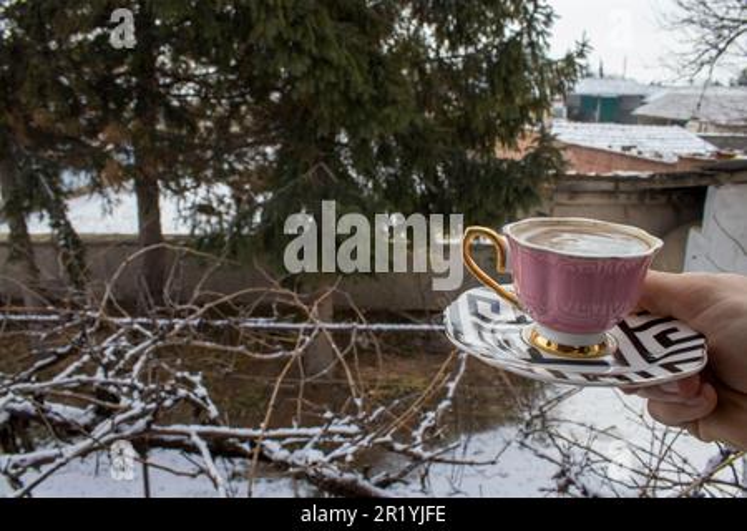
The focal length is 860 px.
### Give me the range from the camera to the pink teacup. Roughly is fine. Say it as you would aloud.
thirty-nine centimetres

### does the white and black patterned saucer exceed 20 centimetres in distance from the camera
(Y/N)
Y

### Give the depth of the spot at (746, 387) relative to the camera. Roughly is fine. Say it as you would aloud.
forty-three centimetres

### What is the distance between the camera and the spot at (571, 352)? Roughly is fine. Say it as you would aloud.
forty centimetres

